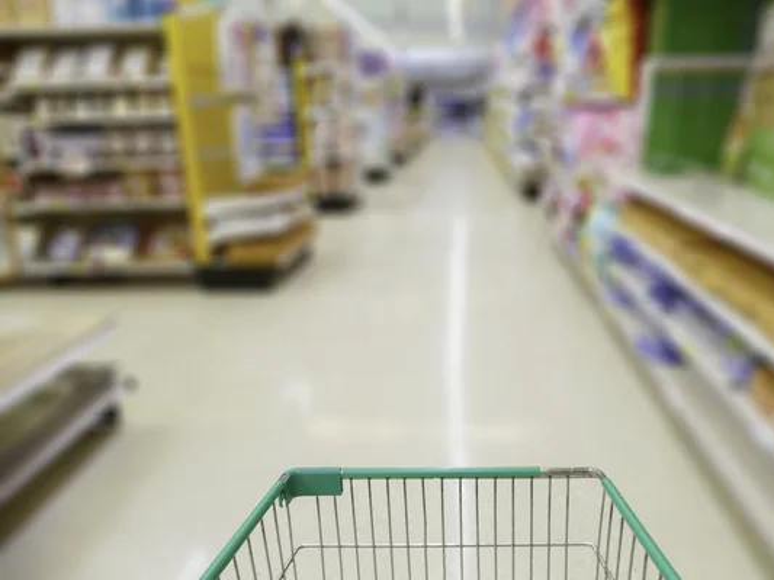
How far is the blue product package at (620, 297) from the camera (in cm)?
381.2
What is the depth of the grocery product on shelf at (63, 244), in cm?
495.7
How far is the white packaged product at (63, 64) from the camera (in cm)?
465.2
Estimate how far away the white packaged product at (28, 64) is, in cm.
464.5
